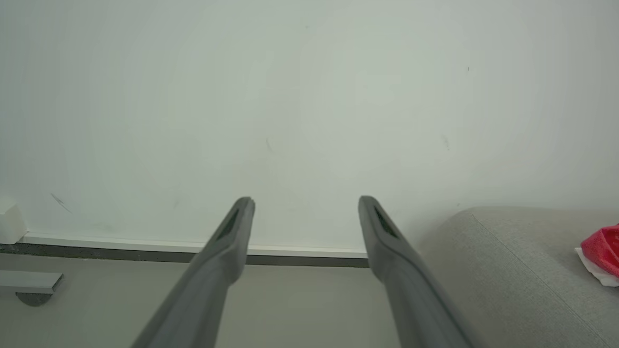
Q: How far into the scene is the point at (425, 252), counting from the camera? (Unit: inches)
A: 25.3 in
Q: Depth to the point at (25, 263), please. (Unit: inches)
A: 22.3 in
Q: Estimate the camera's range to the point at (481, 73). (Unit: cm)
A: 57.7 cm
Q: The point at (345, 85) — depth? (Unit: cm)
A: 54.4 cm
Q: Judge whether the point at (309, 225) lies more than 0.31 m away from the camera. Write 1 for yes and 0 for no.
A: 1
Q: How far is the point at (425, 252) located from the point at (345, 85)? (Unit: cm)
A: 45.1 cm
